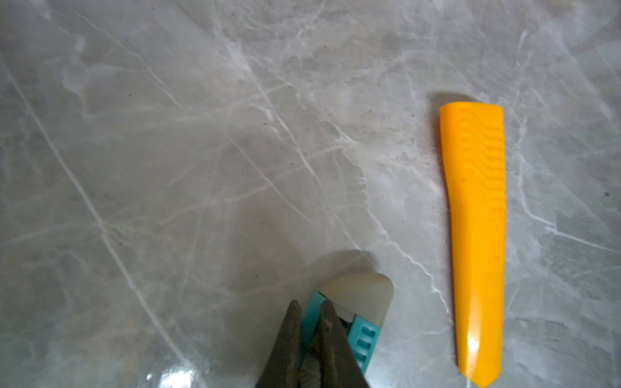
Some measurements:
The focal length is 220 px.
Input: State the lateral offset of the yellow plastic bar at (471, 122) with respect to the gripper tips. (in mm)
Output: right: 87
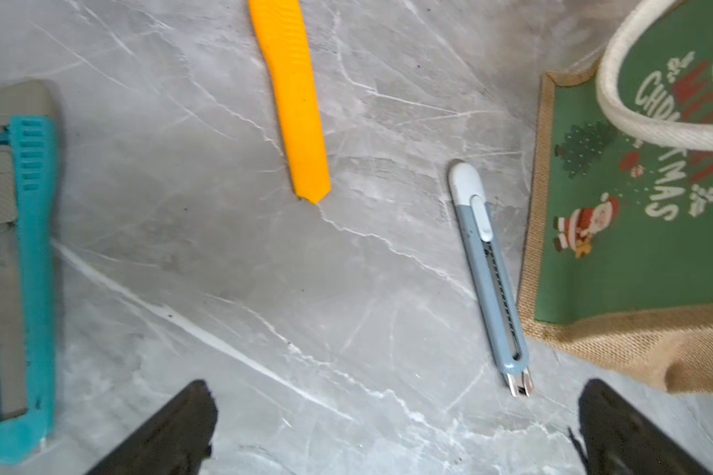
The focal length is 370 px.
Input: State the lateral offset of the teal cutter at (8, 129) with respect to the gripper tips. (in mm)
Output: left: 184
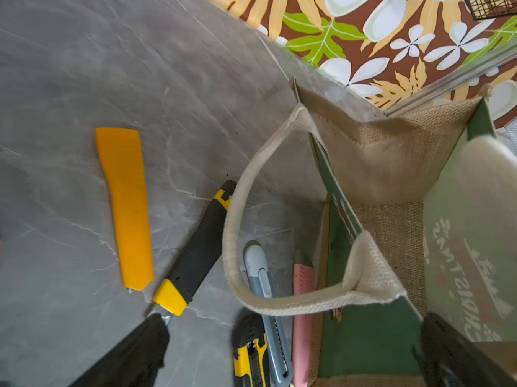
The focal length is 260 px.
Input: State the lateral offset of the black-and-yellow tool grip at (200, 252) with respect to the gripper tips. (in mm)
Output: left: 93
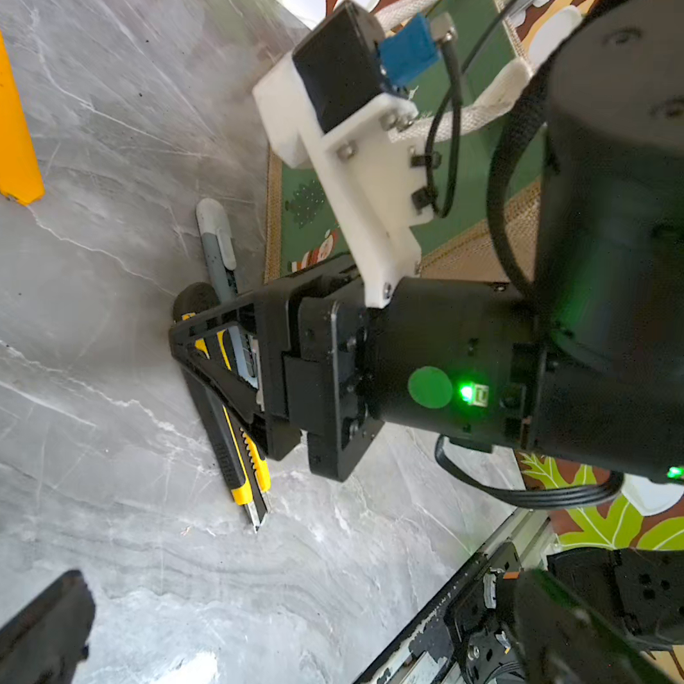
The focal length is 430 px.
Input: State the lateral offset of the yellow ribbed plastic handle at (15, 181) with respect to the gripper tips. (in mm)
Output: left: 158
